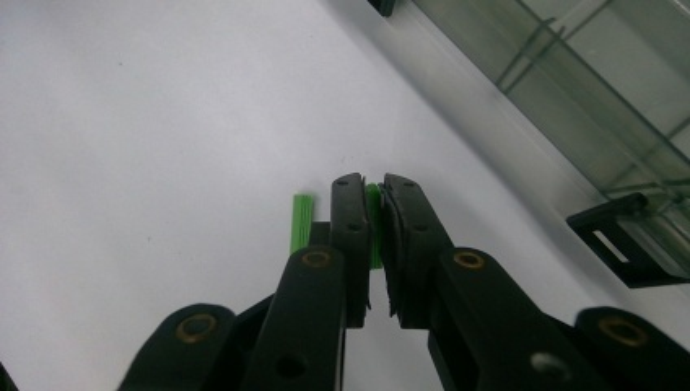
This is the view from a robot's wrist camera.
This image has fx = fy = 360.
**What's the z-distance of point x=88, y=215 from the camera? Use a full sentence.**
Point x=88, y=215 has a depth from the camera of 5.6 inches.

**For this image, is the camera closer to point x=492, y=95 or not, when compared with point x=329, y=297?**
nope

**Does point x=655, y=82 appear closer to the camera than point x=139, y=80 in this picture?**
yep

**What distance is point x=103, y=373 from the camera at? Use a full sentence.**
Point x=103, y=373 appears at a camera distance of 5.4 inches.

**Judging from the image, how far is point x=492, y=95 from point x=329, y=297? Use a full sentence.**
Measured in 3D, the distance from point x=492, y=95 to point x=329, y=297 is 3.8 inches.

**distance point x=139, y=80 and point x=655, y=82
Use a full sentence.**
A straight line from point x=139, y=80 to point x=655, y=82 would be 7.4 inches long.

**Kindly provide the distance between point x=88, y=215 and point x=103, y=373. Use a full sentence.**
The actual distance between point x=88, y=215 and point x=103, y=373 is close to 2.5 inches.

